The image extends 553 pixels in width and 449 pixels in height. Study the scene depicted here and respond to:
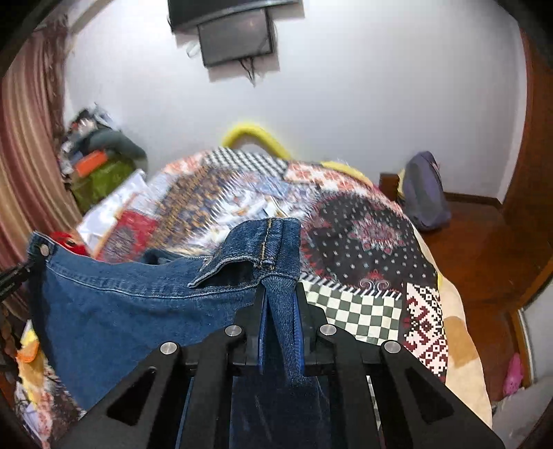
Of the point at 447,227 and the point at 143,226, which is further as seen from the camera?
the point at 447,227

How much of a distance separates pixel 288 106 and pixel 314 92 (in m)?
0.171

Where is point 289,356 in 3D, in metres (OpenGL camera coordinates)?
(0.005, -0.059, -0.089)

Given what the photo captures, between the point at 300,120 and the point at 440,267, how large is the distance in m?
1.135

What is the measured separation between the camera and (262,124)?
1.158m

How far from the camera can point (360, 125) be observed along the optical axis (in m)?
1.071

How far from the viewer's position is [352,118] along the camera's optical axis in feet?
3.451

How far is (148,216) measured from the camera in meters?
0.477

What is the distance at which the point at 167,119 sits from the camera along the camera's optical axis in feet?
3.784

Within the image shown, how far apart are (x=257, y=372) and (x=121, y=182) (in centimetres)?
173.4

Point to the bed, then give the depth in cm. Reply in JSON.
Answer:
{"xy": [363, 311], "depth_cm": 24.5}

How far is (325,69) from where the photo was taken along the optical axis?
0.881m

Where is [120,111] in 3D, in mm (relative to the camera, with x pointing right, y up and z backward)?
(-1201, 923, -1083)

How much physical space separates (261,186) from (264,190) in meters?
0.013

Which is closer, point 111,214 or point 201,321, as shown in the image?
point 201,321

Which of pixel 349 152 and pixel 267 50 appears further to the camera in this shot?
pixel 349 152

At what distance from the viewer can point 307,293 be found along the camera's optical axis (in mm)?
273

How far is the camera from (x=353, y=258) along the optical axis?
1.023 ft
